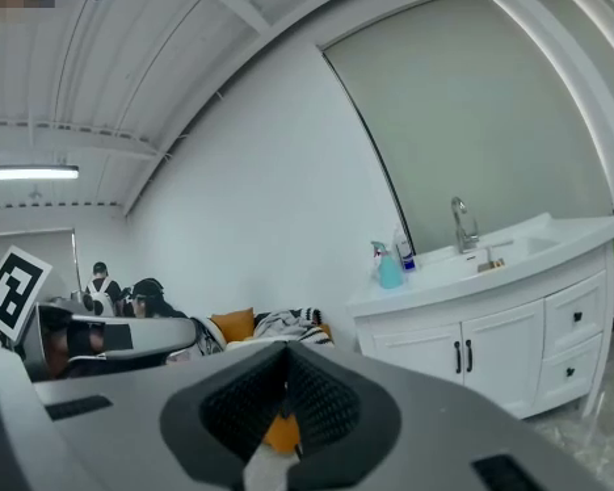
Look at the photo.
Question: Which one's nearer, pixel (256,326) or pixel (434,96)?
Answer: pixel (434,96)

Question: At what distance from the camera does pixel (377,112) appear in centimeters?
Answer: 116 cm

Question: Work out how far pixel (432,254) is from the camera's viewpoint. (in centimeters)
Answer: 96 cm

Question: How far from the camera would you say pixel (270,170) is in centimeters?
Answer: 140 cm

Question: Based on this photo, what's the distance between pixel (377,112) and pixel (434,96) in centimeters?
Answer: 40 cm

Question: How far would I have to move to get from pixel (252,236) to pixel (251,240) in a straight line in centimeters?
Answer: 4 cm

